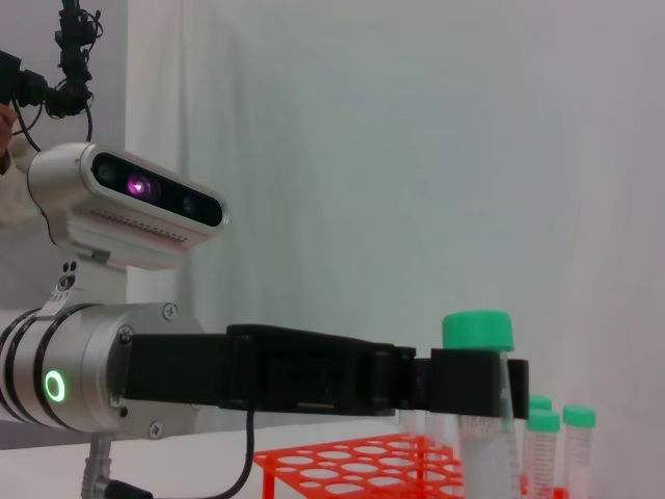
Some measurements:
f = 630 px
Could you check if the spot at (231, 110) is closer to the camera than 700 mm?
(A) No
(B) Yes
(A)
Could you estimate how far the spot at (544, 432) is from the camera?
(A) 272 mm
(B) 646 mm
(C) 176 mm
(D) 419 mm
(D)
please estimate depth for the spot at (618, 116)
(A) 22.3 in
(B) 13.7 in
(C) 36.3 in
(A)
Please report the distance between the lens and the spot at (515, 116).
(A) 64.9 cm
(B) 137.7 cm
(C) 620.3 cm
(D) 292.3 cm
(A)
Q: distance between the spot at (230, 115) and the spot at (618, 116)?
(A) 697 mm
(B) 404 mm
(A)
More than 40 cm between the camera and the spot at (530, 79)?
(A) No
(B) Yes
(B)
